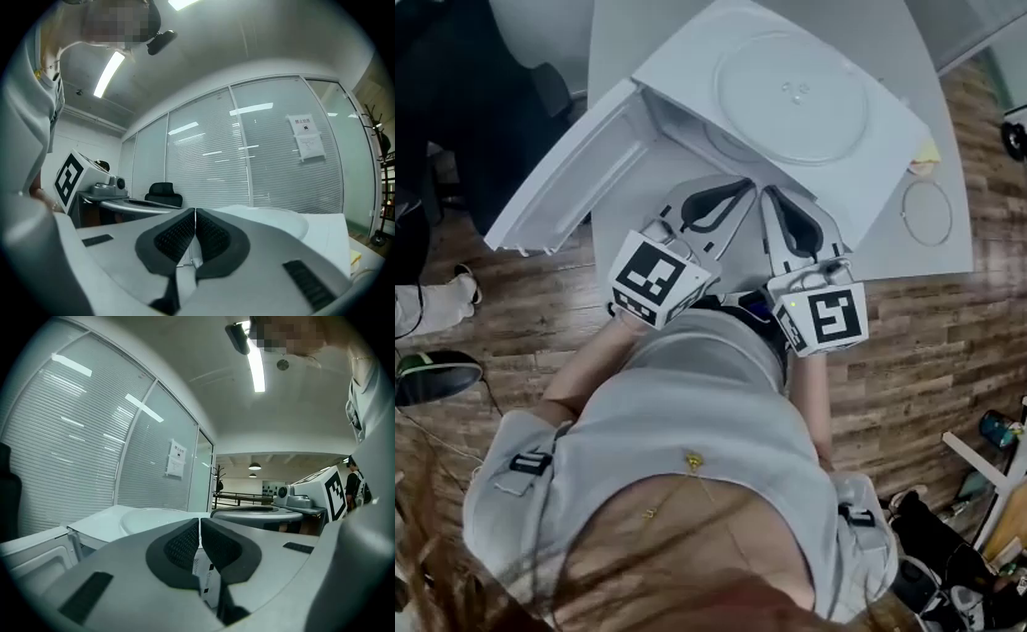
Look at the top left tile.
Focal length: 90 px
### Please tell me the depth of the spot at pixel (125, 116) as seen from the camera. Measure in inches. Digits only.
103.3

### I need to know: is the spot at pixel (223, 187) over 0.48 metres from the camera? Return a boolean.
true

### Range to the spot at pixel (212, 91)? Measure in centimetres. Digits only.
116.1

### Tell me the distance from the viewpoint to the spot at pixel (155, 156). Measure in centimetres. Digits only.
147.9

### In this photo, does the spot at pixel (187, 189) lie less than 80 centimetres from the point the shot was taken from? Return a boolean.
false

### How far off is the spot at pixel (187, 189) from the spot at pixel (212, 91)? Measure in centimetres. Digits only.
140.5

